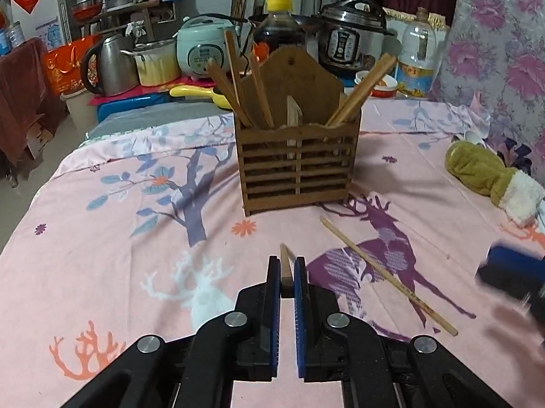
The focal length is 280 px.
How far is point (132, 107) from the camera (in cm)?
81.1
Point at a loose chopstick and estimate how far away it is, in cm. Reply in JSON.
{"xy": [386, 274], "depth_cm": 28.2}
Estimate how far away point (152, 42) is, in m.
0.800
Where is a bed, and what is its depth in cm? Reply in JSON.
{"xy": [104, 249], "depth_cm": 29.3}
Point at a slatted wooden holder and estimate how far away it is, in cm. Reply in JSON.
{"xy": [297, 163], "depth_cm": 33.1}
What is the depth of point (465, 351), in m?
0.202
